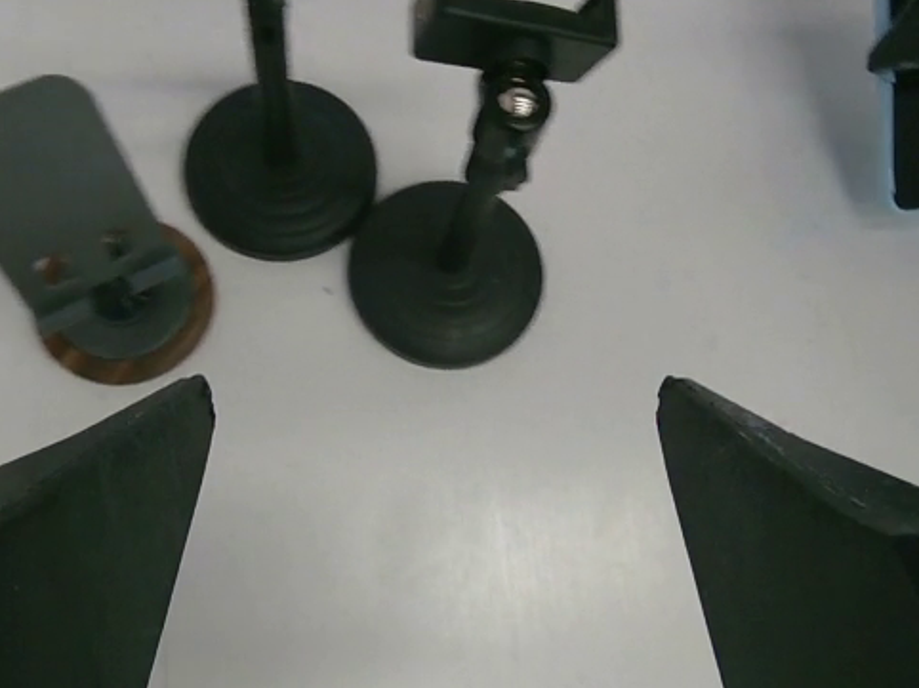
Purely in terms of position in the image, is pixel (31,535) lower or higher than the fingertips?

Pixel (31,535) is lower in the image.

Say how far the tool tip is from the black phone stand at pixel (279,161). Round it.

The gap is 30cm.

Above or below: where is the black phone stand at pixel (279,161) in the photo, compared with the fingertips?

In the photo, the black phone stand at pixel (279,161) is above the fingertips.

